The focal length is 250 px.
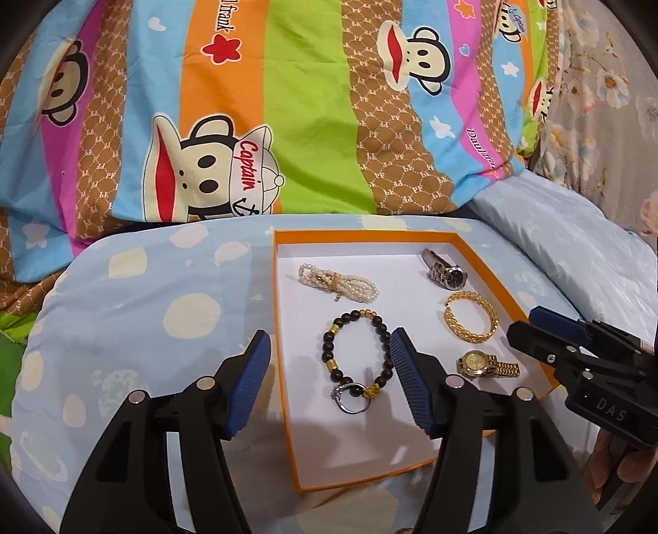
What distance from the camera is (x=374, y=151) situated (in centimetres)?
38.9

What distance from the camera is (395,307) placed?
212 millimetres

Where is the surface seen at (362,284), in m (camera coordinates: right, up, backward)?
(0.030, -0.015, -0.220)

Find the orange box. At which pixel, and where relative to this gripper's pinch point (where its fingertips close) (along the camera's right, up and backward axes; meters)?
[481,267], offset (0.160, 0.034, -0.099)

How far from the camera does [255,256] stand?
0.24 m

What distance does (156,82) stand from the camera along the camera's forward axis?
22.5cm

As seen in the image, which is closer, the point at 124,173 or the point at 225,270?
the point at 225,270

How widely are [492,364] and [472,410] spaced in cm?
13.2

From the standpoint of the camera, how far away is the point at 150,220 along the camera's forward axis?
295 millimetres

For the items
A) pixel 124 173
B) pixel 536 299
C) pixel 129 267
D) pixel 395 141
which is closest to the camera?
pixel 129 267

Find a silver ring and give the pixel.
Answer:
(349,397)

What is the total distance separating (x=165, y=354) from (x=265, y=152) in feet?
0.98

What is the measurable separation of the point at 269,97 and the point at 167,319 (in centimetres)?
33.7

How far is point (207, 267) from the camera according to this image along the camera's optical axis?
0.727 feet

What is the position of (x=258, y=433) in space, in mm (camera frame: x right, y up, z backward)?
(-41, -98, -120)

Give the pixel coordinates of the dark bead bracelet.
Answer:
(355,355)

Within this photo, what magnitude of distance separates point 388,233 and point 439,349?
12.7 centimetres

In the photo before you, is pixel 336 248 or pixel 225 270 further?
pixel 336 248

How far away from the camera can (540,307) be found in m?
0.14

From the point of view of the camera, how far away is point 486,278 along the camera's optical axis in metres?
0.22
